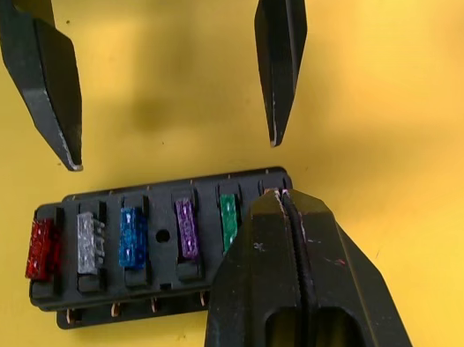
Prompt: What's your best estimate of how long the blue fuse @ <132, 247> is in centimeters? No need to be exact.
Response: 2

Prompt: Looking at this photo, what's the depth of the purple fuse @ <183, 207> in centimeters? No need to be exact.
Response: 12

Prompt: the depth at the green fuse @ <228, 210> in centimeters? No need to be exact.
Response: 12

